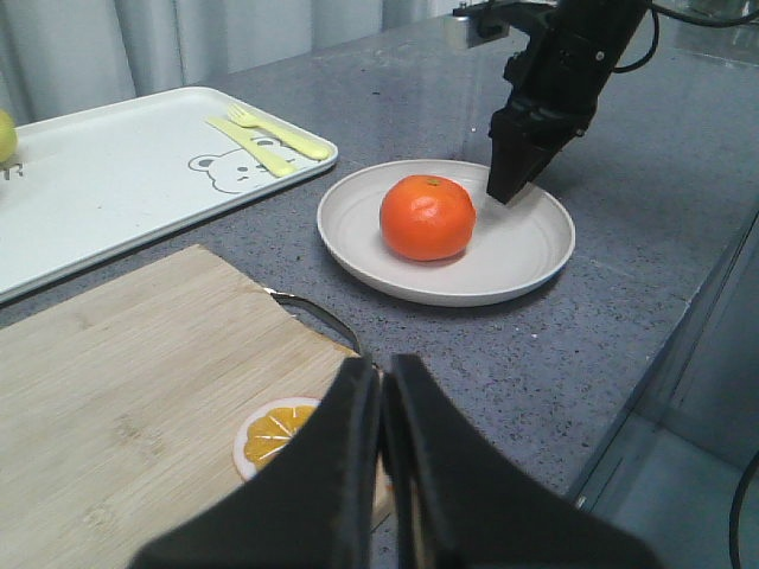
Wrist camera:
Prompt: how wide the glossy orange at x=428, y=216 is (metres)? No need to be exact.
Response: I'd put it at 0.07 metres.

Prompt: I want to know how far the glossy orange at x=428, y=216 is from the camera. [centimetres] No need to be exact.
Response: It's about 42 centimetres away.

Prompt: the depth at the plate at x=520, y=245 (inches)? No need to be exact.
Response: Somewhere near 18 inches.

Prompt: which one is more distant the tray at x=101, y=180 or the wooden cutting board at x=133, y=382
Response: The more distant is the tray.

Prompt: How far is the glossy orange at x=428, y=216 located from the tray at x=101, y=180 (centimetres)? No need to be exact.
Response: That's roughly 31 centimetres.

